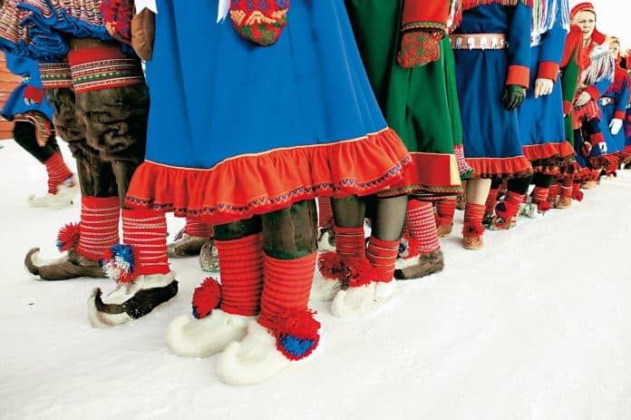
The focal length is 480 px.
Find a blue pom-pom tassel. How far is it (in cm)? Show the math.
Location: (120, 262)
Edges: (119, 243), (121, 280)
Size in the image = √((121 - 119)² + (280 - 243)²) = 37 px
Physical size ≈ 9.9 cm
Distance = focal length · physical size / size in the image = 480 · 9.9 / 37 = 128.4 cm
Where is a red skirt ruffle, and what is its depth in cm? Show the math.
Location: (272, 178)
Edges: (125, 200), (411, 159)
Size in the image = √((411 - 125)² + (200 - 159)²) = 289 px
Physical size ≈ 60.6 cm
Distance = focal length · physical size / size in the image = 480 · 60.6 / 289 = 100.7 cm
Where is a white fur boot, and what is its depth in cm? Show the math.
Location: (131, 299)
Edges: (88, 317), (177, 280)
Size in the image = √((177 - 88)² + (317 - 280)²) = 96 px
Physical size ≈ 26.2 cm
Distance = focal length · physical size / size in the image = 480 · 26.2 / 96 = 131.0 cm
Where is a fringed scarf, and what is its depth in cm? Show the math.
Location: (599, 65)
Edges: (590, 85), (606, 44)
Size in the image = √((606 - 590)² + (85 - 44)²) = 44 px
Physical size ≈ 30.2 cm
Distance = focal length · physical size / size in the image = 480 · 30.2 / 44 = 329.5 cm
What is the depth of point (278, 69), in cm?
100.8
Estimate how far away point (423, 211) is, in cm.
170.5
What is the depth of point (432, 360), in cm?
116.8
